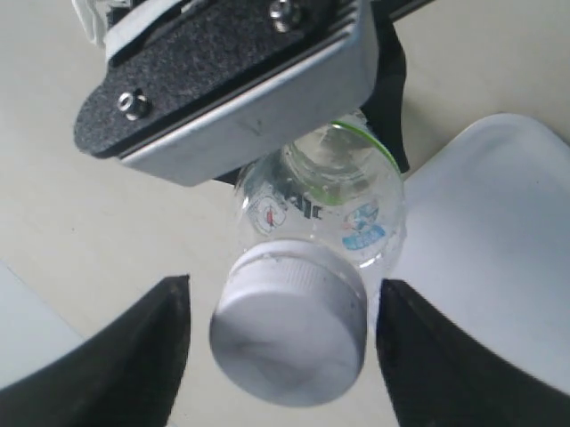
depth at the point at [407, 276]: 0.34 meters.
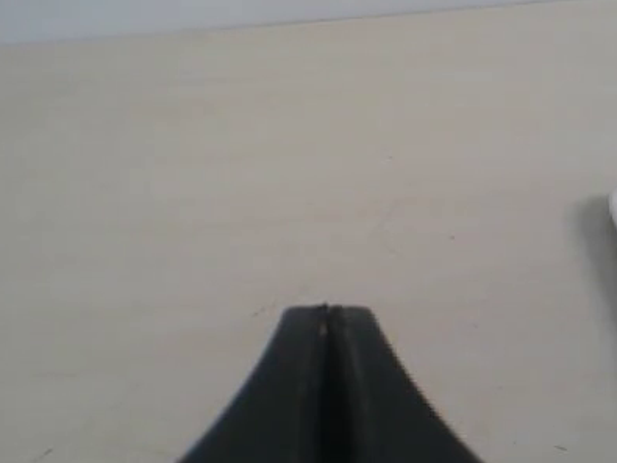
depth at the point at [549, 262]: 0.41 meters.
